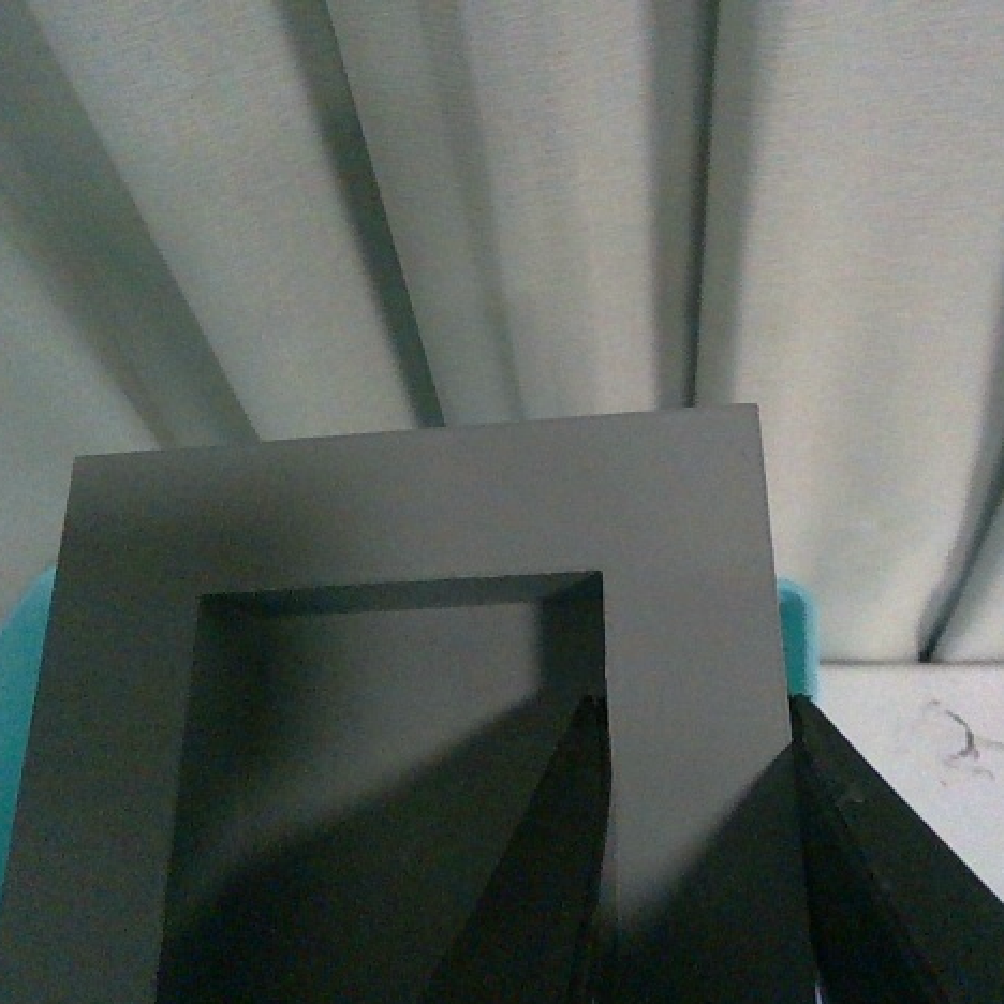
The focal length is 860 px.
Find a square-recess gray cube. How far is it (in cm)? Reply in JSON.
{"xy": [327, 648], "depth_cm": 10.9}
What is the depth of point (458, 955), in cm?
6.4
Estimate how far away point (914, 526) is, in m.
0.332
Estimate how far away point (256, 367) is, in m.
0.271
